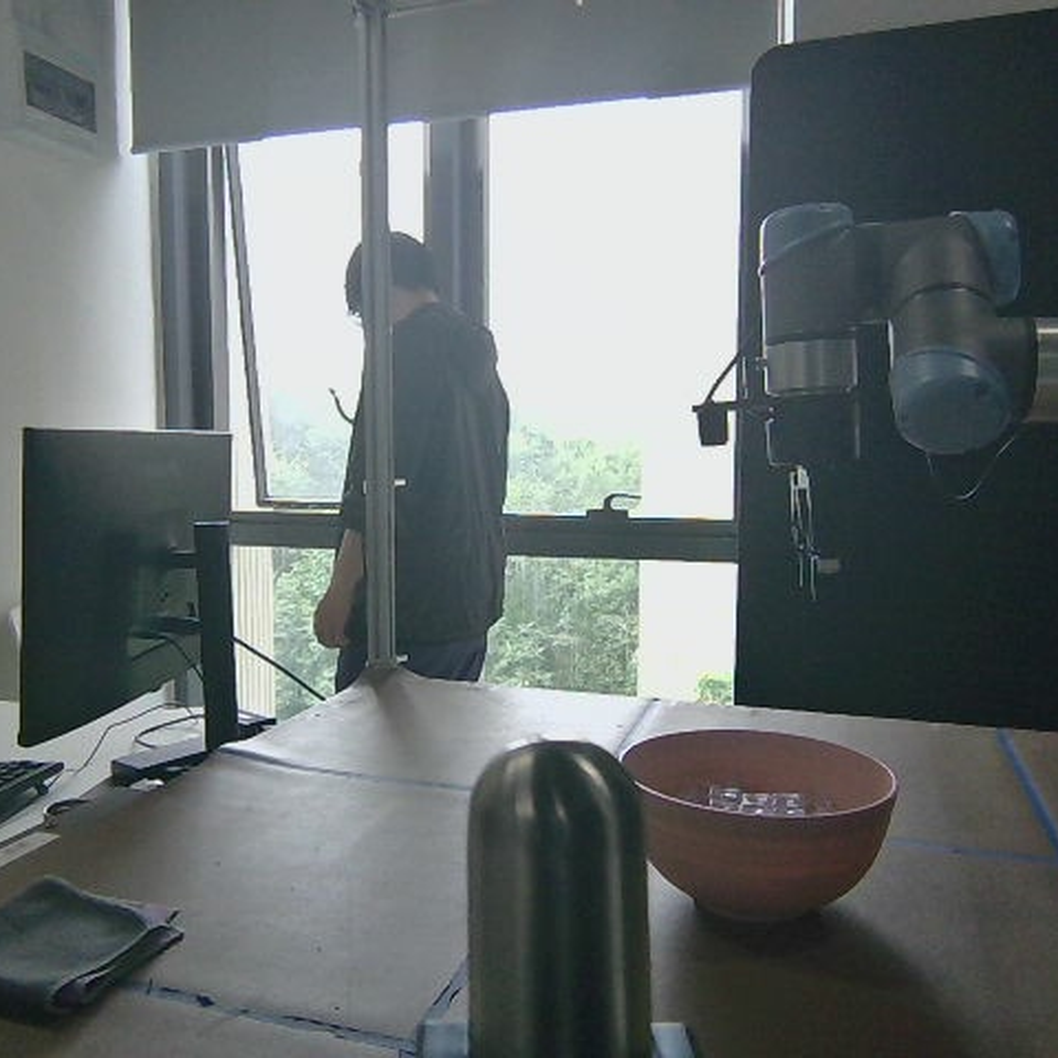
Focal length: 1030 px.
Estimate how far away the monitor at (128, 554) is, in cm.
120.0
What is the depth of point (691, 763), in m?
0.842
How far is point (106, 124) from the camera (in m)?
2.777
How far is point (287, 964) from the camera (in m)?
0.664
